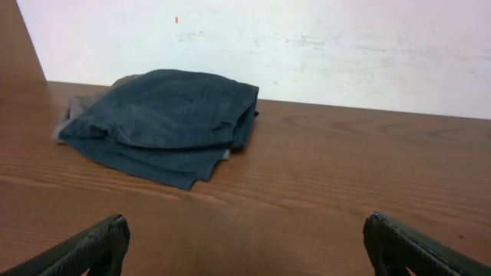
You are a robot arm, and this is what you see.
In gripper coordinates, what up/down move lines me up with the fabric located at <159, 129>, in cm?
Down by 8.5 cm

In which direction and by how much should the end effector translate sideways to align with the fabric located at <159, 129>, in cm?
Left by 13.5 cm

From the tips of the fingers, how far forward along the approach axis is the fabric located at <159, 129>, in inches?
11.0 in

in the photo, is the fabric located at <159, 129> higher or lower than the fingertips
Higher

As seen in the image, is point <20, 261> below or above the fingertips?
Below

